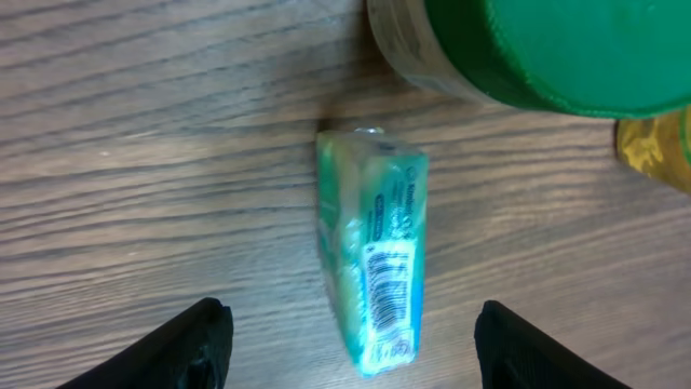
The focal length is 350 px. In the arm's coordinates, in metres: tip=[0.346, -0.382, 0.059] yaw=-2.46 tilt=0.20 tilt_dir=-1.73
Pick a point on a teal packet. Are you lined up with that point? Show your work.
Teal packet: at (373, 168)
Where the gripper would land: (336, 289)
Gap right in the picture ≈ 0.009 m
Gap up in the picture ≈ 0.039 m
Picture right, in the arm's axes = (cos(yaw), sin(yaw)) = (cos(-2.46), sin(-2.46)) = (-0.777, -0.630)
Picture up, in the arm's axes = (-sin(yaw), cos(yaw)) = (0.630, -0.777)
Move = gap right * picture right + gap up * picture up = 0.009 * (-0.777, -0.630) + 0.039 * (0.630, -0.777) = (0.018, -0.036) m
New position = tip + move = (0.346, -0.382) + (0.018, -0.036) = (0.364, -0.418) m
Distance to move = sqrt(0.018^2 + (-0.036)^2) = 0.040 m
Lined up (within 0.02 m)? 0.040 >= 0.02, so no
